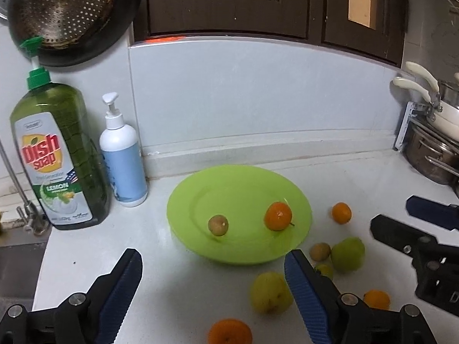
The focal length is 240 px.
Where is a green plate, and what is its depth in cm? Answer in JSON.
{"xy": [238, 192], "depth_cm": 40.1}
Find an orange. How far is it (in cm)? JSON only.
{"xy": [229, 338], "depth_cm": 18.4}
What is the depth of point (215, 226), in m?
0.314
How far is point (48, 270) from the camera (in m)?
0.267
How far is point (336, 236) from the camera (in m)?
0.322
